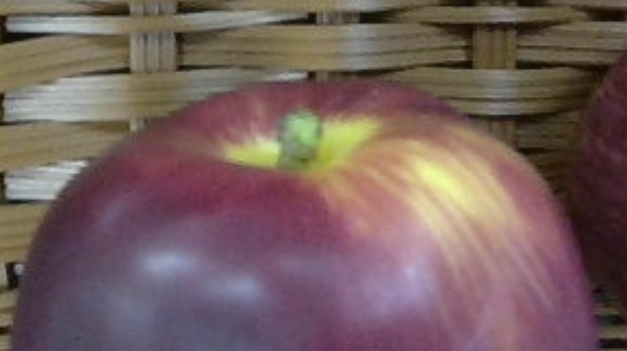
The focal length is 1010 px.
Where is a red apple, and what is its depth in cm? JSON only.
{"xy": [306, 334], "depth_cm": 11.6}
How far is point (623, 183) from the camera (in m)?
0.168
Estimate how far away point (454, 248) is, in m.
0.123
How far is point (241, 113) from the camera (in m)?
0.148
